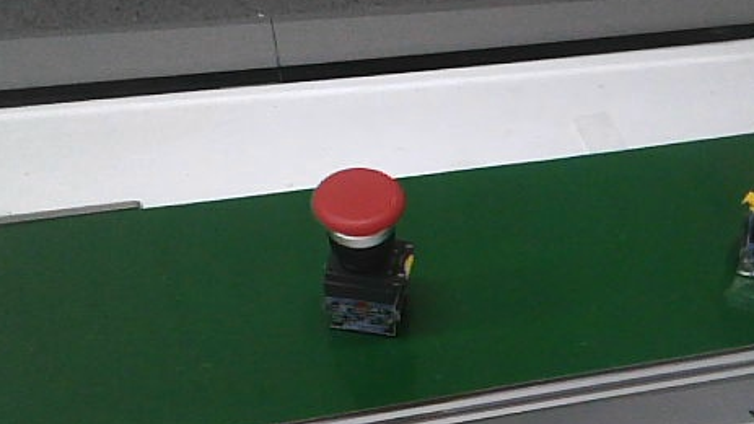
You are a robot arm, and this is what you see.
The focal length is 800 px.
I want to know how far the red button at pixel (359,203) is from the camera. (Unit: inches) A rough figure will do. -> 13 inches
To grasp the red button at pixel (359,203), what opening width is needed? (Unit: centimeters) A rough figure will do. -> 4 centimeters
